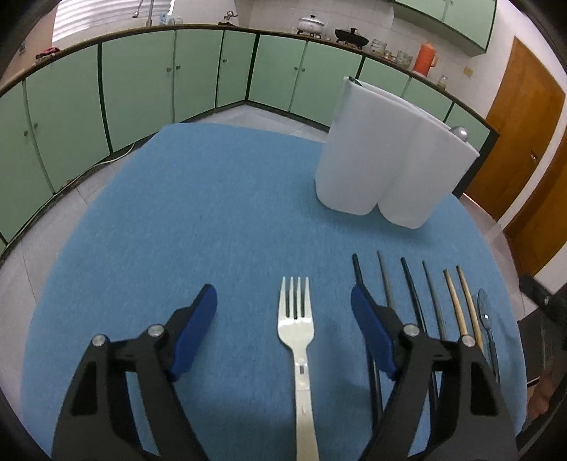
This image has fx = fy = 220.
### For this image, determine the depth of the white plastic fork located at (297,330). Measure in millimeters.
128 mm

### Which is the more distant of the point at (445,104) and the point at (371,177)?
the point at (445,104)

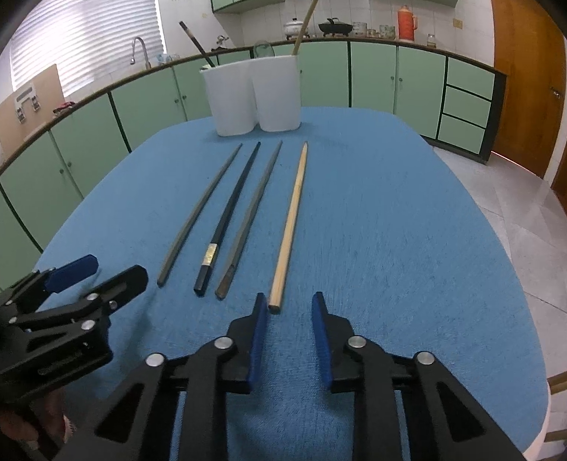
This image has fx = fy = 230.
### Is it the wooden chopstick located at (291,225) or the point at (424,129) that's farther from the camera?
the point at (424,129)

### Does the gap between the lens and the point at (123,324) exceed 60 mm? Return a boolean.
true

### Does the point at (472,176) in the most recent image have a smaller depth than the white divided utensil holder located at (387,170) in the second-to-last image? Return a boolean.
false

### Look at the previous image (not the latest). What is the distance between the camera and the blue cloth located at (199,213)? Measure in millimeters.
177 mm

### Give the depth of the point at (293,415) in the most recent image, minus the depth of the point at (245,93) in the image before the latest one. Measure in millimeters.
-1642 mm

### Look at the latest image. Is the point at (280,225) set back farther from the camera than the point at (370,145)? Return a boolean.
false

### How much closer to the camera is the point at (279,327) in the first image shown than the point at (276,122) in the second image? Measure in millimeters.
199 mm

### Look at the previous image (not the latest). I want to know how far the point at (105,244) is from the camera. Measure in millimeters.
134 mm

